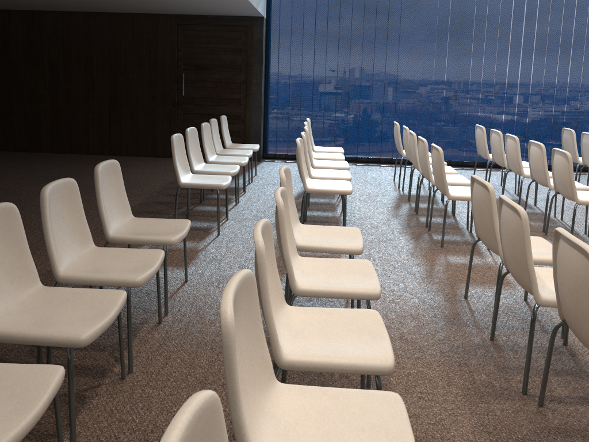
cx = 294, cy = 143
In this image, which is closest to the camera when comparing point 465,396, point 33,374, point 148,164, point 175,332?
point 33,374

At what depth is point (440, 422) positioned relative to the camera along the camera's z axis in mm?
2209

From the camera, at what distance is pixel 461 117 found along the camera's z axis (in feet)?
28.5

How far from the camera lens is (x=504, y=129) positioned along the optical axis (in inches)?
341

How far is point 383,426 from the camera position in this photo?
58.9 inches

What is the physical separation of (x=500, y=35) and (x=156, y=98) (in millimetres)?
5917

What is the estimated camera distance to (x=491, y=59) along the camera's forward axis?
336 inches

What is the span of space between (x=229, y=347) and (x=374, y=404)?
2.03ft

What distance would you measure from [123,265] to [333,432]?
5.25 feet

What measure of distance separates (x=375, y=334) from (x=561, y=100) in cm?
791

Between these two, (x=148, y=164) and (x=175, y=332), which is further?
(x=148, y=164)

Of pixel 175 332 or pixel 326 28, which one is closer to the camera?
pixel 175 332

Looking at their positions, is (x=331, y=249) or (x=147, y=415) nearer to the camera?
(x=147, y=415)

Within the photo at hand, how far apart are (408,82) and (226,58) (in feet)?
10.3

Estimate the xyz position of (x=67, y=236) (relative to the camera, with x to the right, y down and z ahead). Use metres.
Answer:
(-1.22, 0.50, 2.72)

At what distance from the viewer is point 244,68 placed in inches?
338

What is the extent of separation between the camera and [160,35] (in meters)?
8.54

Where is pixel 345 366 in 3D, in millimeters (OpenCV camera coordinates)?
(182, 799, 1806)

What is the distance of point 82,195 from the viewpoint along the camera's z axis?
5971mm

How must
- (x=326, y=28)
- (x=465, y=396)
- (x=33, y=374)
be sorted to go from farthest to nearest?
(x=326, y=28) → (x=465, y=396) → (x=33, y=374)

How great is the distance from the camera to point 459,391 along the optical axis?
8.00 ft

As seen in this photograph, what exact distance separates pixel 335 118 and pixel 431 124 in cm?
166

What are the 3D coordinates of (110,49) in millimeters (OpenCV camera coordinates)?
(-3153, -1605, 8622)
